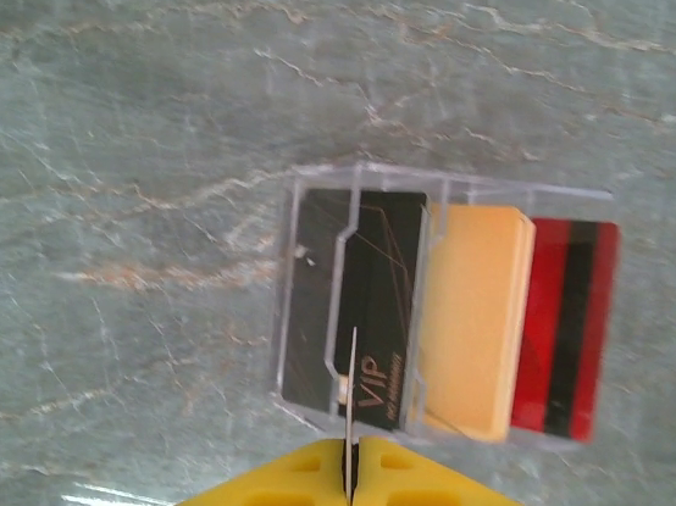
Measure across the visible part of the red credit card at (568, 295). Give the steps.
Real size ~ 8.5 cm
Opposite edges: (553, 434), (577, 221)
Apparent size = sqrt((577 - 553)**2 + (434 - 221)**2) = 214 px
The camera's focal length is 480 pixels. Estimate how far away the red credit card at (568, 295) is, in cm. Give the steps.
Depth = focal length * real size / apparent size = 480 * 8.5 / 214 = 19.1 cm
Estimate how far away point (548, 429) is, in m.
0.192
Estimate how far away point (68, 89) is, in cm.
18.1
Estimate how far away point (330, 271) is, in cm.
18.7
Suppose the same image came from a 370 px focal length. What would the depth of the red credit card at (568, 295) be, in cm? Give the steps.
Depth = focal length * real size / apparent size = 370 * 8.5 / 214 = 14.7 cm
